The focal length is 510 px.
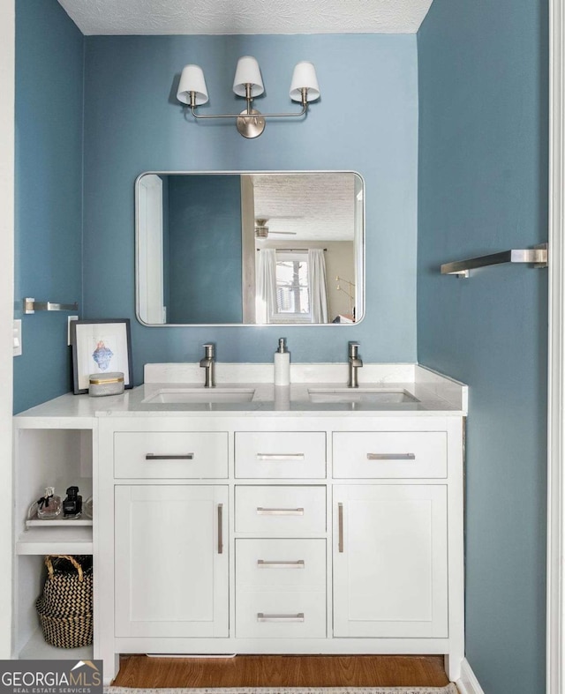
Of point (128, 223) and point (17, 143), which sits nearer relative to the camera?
point (17, 143)

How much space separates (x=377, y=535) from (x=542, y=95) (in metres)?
1.30

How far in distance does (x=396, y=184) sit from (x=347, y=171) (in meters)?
0.22

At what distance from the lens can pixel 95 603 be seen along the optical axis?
1.65m

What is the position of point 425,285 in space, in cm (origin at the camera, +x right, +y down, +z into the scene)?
(58, -25, 209)

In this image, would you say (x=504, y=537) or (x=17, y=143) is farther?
(x=17, y=143)

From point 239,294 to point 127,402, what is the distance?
0.68 meters

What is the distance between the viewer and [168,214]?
7.23 ft

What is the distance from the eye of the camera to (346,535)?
64.9 inches

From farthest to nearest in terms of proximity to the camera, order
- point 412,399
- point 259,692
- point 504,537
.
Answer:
point 412,399, point 259,692, point 504,537

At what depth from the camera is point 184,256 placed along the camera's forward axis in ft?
7.22

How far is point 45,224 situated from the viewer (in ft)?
6.13

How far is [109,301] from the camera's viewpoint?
2223 mm

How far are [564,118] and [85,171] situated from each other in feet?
6.16

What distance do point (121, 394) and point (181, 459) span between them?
0.51 metres

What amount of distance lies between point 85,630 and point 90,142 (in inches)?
75.1

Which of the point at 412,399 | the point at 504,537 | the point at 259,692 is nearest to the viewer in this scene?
the point at 504,537

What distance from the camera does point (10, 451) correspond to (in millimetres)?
1562

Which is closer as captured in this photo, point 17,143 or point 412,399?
point 17,143

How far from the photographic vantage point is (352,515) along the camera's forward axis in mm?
1646

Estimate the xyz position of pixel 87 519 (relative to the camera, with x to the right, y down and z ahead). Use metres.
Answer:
(-0.66, 0.59, 1.74)

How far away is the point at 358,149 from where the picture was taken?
220 cm

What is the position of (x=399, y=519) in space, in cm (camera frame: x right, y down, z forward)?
(38, 56, 164)
